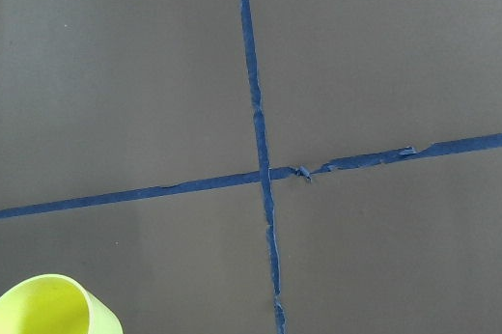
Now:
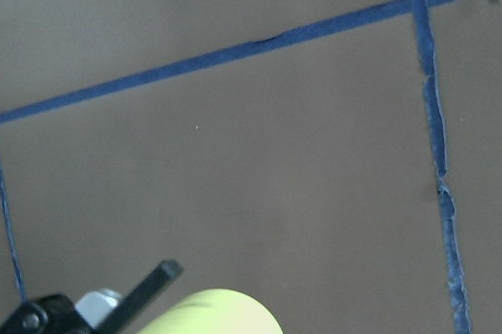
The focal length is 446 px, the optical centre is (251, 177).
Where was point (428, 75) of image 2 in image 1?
[269, 224]
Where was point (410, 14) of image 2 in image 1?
[260, 183]
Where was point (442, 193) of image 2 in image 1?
[277, 307]
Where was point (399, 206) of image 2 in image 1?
[249, 314]
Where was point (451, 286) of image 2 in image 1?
out of view
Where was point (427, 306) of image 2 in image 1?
out of view
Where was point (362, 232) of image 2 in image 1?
[225, 332]
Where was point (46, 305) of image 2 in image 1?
moved
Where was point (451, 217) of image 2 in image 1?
[282, 325]
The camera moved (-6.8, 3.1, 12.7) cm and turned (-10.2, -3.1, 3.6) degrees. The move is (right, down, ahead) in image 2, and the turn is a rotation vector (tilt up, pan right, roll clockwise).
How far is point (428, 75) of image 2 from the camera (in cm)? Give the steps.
Match in image 1: (269, 224)
Lens distortion: small
Without the rotation = (269, 224) rotated by (10.2, 3.1, -3.6) degrees = (294, 142)
Disparity in x = 294 − 428 = -134 px
Pixels from centre = 294 − 251 = 43 px
Depth = (focal length × move right − pixels from centre × move ahead) ÷ disparity = (446 × (-6.8) − 43 × 12.7) ÷ (-134) = (-3032.8 − 546.1) ÷ (-134) = -3578.9 ÷ (-134) = 26.7 cm
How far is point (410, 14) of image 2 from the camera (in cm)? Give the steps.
Match in image 1: (260, 183)
Lens distortion: small
Without the rotation = (260, 183) rotated by (10.2, 3.1, -3.6) degrees = (282, 102)
Disparity in x = 282 − 410 = -128 px
Pixels from centre = 282 − 251 = 31 px
Depth = (focal length × move right − pixels from centre × move ahead) ÷ disparity = (446 × (-6.8) − 31 × 12.7) ÷ (-128) = (-3032.8 − 393.7) ÷ (-128) = -3426.5 ÷ (-128) = 26.8 cm
